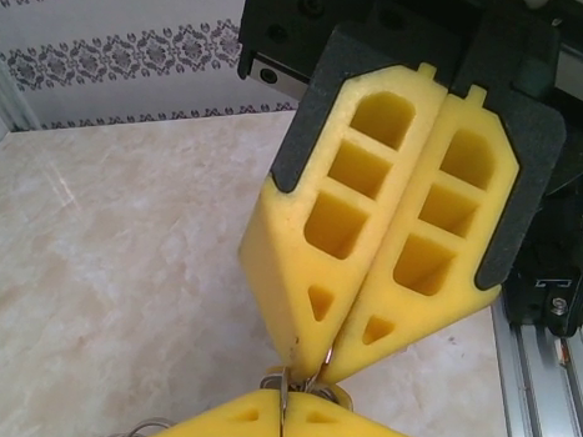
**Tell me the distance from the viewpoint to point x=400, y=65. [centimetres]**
around 10.0 cm

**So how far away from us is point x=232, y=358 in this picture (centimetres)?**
around 40.2 cm

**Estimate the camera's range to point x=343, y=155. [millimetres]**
around 98 mm

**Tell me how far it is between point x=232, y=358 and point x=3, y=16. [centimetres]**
around 67.7 cm

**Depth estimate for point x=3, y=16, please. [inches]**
around 29.4 in

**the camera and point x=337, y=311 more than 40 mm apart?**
yes

